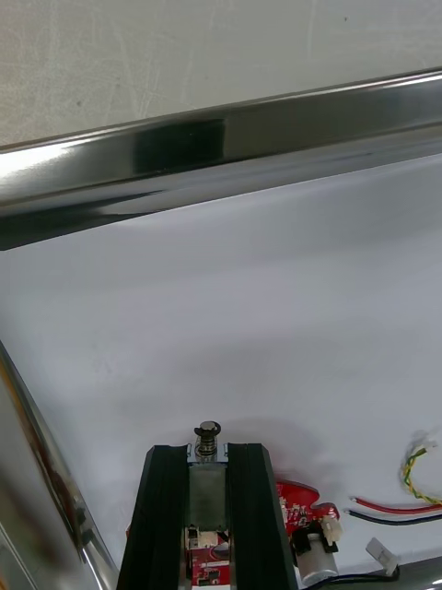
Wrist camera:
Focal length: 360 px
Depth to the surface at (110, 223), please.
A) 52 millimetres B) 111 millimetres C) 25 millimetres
B)
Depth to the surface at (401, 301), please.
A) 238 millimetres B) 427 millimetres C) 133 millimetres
C)
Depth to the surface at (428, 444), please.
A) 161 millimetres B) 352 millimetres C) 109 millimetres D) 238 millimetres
A)
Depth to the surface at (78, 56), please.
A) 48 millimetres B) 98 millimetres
B)
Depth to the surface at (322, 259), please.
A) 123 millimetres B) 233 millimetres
A)
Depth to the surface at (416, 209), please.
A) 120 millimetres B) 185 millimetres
A)
